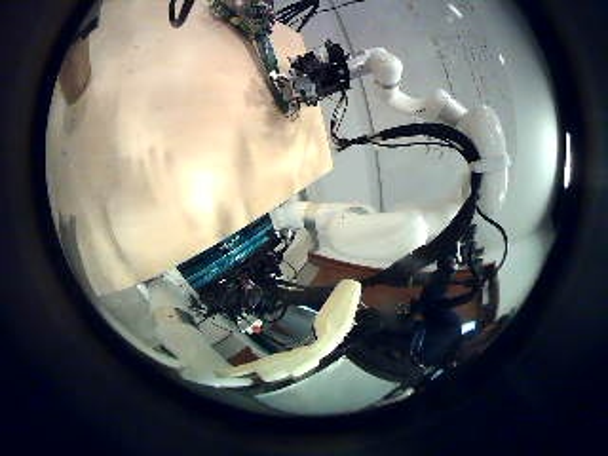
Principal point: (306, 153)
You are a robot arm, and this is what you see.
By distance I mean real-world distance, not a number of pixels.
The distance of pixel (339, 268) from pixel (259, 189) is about 1574mm.
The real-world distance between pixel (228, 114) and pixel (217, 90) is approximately 72mm.
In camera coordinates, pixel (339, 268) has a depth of 1305mm.
